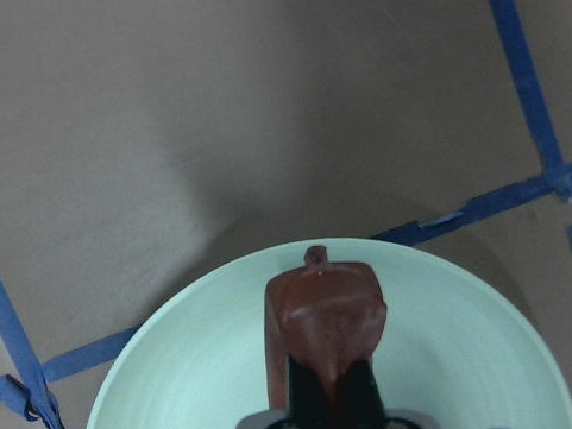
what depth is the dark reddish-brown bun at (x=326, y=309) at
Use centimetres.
14.4
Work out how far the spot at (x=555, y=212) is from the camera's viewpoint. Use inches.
9.3
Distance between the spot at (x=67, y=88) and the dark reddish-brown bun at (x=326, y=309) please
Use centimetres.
14.6
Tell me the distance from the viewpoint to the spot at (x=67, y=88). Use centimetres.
22.0
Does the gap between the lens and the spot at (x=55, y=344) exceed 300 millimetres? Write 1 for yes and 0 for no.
0
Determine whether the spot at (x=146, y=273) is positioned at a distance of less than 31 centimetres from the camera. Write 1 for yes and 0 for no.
1
